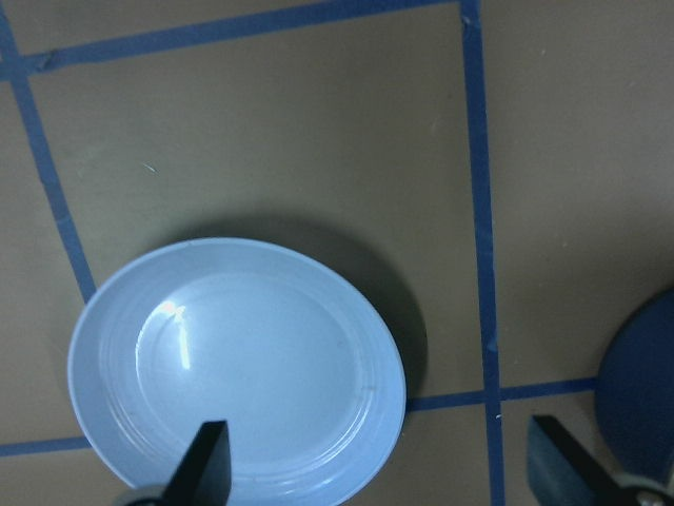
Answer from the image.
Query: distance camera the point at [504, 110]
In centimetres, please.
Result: 25.6
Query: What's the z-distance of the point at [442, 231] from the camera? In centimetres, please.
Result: 27.8
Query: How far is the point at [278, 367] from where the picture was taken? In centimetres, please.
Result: 30.5
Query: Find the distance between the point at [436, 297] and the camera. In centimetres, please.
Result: 29.2
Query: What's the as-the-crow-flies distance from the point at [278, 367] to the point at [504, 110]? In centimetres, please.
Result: 19.9
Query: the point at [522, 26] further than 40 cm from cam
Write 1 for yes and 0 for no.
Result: 0
